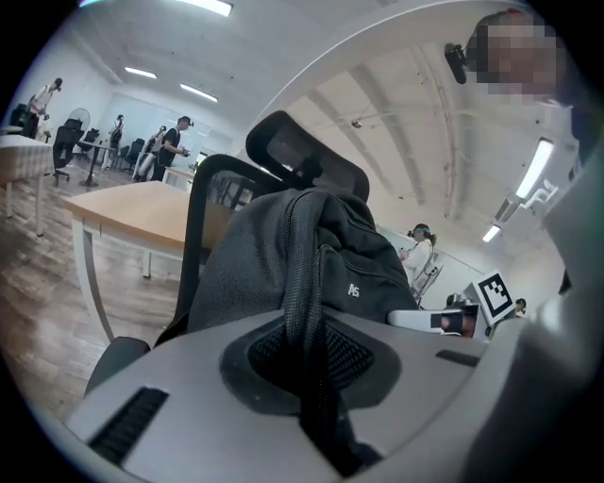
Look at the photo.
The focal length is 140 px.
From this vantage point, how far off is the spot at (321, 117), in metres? 3.33
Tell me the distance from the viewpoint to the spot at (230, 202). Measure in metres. 0.34
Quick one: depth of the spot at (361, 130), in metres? 3.13
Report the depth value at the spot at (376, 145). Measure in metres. 3.43
